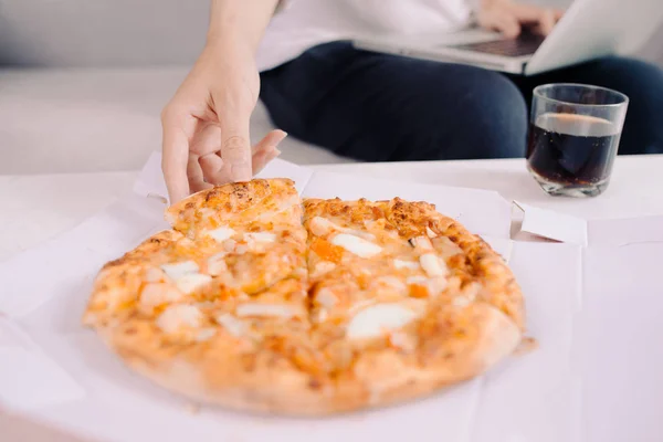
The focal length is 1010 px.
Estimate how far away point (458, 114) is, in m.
1.07
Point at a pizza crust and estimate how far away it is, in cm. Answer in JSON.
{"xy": [313, 339], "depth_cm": 59.4}
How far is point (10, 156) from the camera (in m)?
1.18
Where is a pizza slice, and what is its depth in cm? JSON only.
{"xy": [246, 231], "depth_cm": 70.5}
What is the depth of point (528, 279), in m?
0.68
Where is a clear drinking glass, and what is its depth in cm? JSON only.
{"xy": [575, 137], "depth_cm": 81.0}
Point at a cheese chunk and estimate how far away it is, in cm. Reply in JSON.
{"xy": [378, 321], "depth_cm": 60.3}
